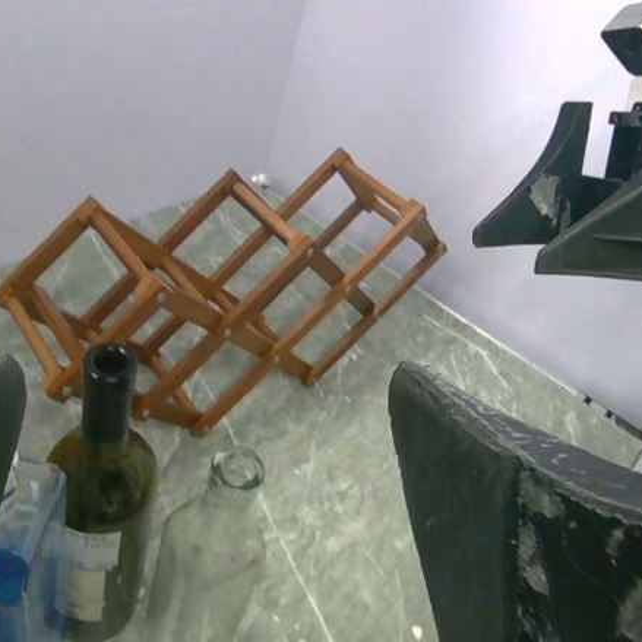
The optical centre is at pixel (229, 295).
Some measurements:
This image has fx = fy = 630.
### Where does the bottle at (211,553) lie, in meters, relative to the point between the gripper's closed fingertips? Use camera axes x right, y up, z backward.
(-0.004, -0.130, -0.211)

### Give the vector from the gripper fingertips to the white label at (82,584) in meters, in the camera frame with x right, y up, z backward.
(-0.092, -0.176, -0.271)

